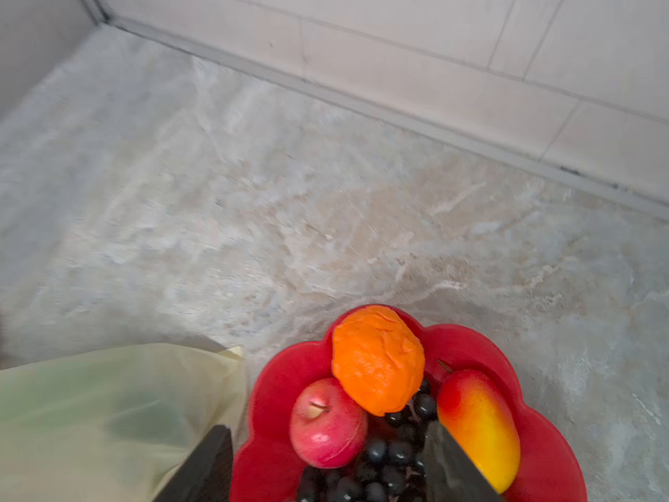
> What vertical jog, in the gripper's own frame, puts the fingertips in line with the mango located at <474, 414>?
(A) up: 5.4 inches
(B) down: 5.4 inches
(B)
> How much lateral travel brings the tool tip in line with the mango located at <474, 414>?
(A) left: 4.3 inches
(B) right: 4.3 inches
(B)
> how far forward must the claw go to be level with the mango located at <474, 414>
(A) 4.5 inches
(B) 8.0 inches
(A)
